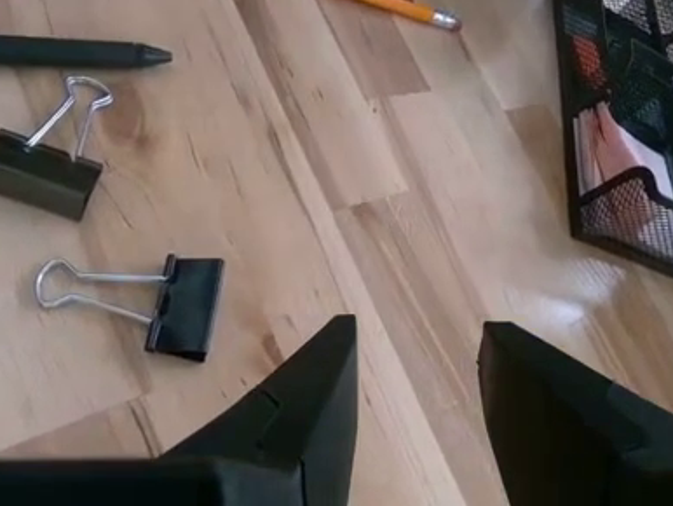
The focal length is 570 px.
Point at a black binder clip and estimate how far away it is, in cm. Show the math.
Location: (180, 321)
Endpoints: (35, 278), (213, 311)
Size in the image = sqrt((213 - 35)^2 + (311 - 278)^2) = 181 px
Real size: about 5.5 cm
Depth = focal length * real size / size in the image = 570 * 5.5 / 181 = 17.3 cm
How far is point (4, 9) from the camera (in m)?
0.203
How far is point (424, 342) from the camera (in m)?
0.233
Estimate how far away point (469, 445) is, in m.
0.226
